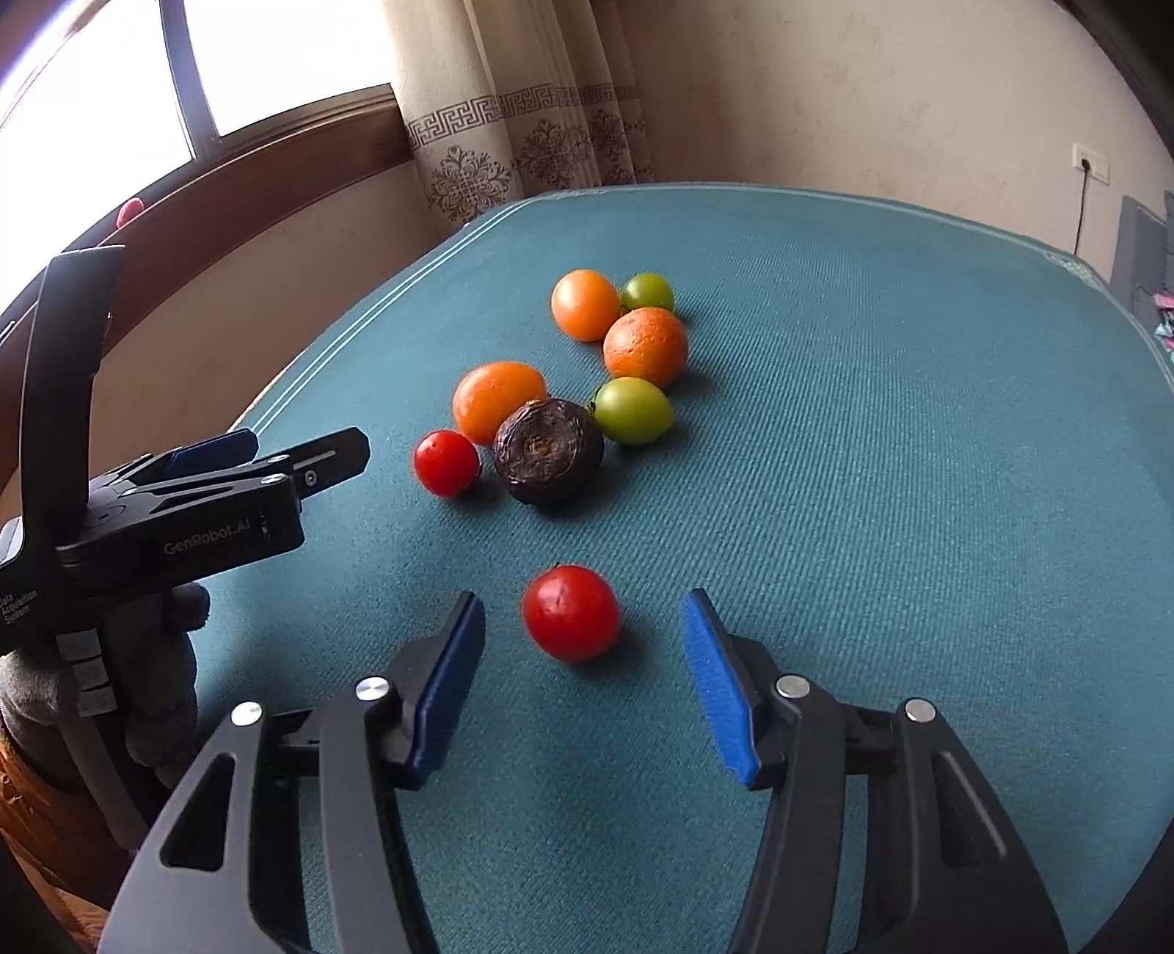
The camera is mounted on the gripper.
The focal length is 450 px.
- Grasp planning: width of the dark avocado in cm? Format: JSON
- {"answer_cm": 4.1}
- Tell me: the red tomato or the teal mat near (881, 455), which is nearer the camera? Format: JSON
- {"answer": "red tomato"}
